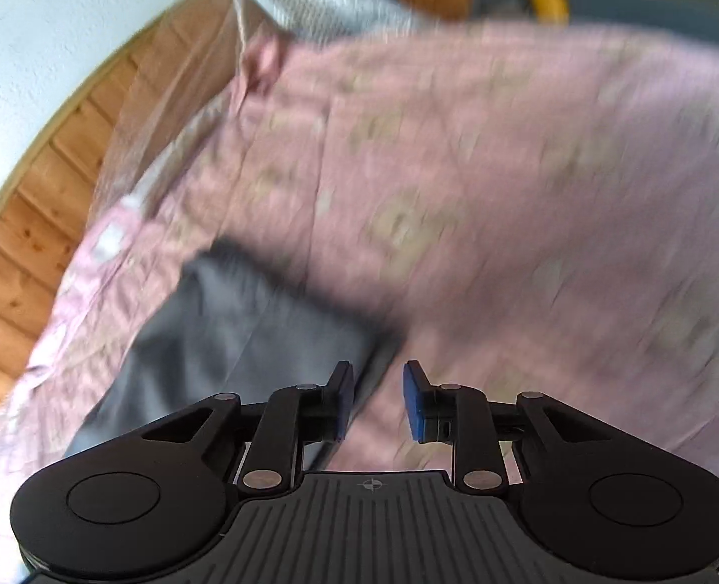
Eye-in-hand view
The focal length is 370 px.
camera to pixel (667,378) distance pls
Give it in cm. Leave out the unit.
11.7

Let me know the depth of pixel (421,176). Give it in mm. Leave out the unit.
229

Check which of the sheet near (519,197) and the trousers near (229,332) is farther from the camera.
trousers

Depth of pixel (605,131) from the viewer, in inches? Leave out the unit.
7.2

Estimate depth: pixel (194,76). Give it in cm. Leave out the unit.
45.4

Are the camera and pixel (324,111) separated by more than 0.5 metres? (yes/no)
No

